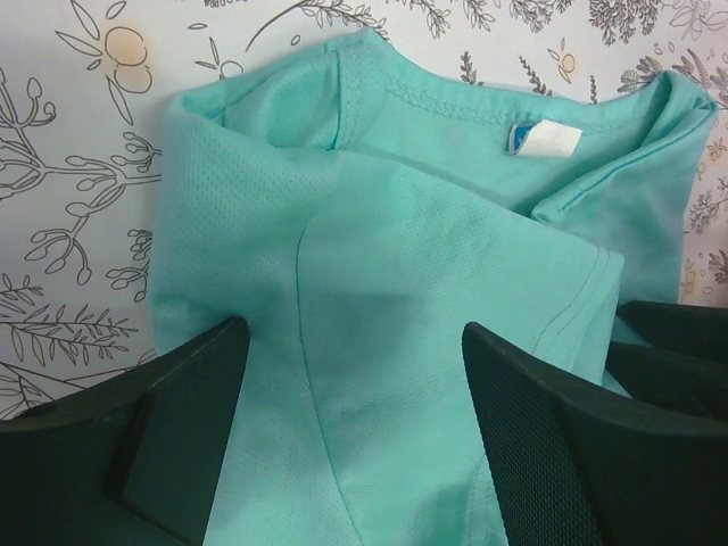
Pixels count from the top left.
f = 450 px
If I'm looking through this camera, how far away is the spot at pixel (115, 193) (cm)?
Its depth is about 13.0 centimeters.

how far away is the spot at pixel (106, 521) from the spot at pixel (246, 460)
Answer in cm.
Roughly 8.6 centimeters.

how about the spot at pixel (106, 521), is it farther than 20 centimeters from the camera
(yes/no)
No

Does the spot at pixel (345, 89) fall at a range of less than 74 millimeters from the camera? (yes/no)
No

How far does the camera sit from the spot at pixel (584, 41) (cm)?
It's roughly 19.4 centimeters from the lens.

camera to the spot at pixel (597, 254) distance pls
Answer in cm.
Around 18.7 centimeters.

